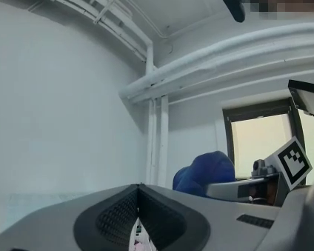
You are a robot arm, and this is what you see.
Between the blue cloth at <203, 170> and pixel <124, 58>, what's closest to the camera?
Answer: The blue cloth at <203, 170>.
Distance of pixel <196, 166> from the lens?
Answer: 18.5 cm.
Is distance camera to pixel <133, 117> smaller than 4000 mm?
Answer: Yep.
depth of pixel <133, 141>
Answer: 157.5 cm.
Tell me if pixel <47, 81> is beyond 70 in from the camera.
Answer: Nope.
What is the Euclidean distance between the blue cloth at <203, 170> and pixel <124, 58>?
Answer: 202.9 cm.
